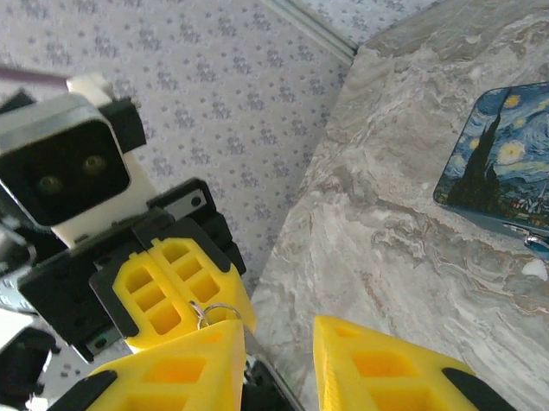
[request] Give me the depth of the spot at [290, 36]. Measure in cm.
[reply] approx. 82.1 cm
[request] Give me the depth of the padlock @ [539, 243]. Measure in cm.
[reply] approx. 28.4 cm
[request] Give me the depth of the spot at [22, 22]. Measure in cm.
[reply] approx. 62.2 cm
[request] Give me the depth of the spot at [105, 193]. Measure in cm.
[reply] approx. 15.1 cm
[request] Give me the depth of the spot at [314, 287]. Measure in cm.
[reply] approx. 58.9 cm
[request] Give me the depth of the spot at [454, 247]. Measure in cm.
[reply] approx. 38.9 cm
